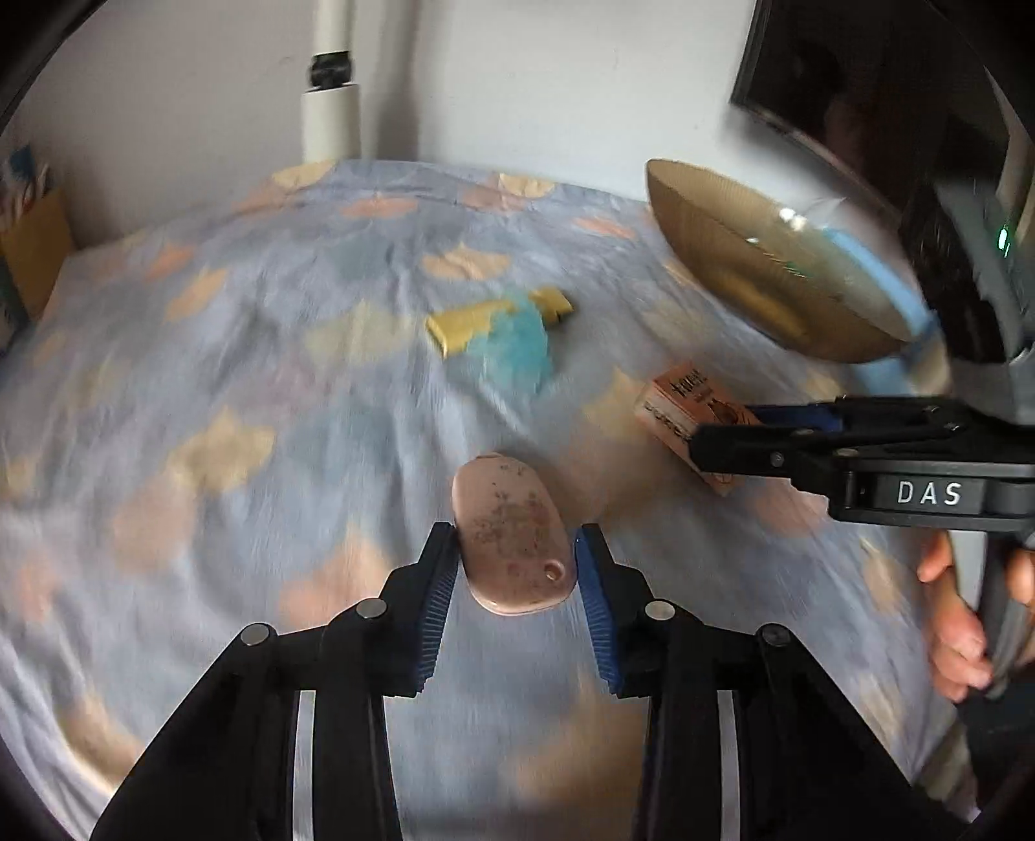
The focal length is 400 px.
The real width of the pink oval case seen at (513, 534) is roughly 3.2 cm.
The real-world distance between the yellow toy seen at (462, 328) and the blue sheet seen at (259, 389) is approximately 10.0 cm.
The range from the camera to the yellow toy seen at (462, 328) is 18.0 cm.
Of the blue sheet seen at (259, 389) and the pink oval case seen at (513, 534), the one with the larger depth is the blue sheet.
